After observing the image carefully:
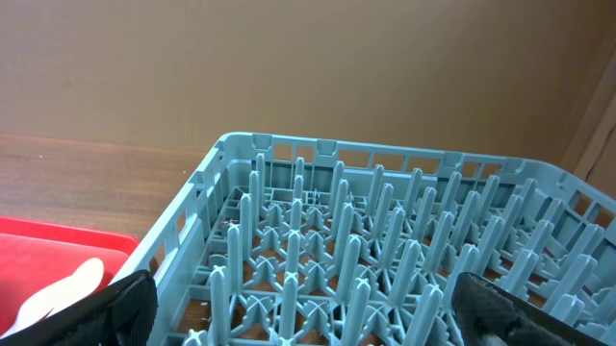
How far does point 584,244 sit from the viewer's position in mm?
350

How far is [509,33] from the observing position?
50.8 cm

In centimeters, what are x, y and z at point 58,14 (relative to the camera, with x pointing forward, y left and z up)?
(52.2, 41.7, 26.6)

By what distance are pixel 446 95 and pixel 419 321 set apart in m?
0.432

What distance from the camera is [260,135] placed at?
45.2 centimetres

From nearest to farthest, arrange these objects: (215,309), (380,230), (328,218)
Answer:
(215,309), (380,230), (328,218)

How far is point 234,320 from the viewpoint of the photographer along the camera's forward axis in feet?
0.920

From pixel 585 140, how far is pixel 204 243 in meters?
0.675

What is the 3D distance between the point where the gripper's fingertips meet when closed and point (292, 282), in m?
0.166

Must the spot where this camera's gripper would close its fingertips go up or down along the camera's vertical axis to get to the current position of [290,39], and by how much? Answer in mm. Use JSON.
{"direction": "up", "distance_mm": 258}

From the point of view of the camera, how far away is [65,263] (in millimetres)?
327

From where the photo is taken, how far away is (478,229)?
16.98 inches

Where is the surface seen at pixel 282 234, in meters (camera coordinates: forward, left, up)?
(0.398, 0.029, -0.079)

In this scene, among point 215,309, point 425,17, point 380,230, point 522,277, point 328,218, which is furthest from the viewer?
point 425,17

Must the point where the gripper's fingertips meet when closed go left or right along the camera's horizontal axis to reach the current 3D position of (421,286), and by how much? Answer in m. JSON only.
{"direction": "right", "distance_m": 0.123}

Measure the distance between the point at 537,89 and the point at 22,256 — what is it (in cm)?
78.1

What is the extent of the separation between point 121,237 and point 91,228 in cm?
6.9

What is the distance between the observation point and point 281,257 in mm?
368

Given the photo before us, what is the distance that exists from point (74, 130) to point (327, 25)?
20.84 inches

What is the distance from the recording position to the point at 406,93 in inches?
21.96

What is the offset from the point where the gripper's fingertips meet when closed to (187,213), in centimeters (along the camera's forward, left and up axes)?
(21.2, 11.6, -0.6)

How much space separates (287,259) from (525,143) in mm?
528

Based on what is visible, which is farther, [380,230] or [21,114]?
[21,114]

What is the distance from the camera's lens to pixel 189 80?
562mm

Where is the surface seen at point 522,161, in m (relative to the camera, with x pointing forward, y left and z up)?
(0.455, -0.319, 0.015)

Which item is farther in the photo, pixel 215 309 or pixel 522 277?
pixel 522 277

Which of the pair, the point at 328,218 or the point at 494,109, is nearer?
the point at 328,218
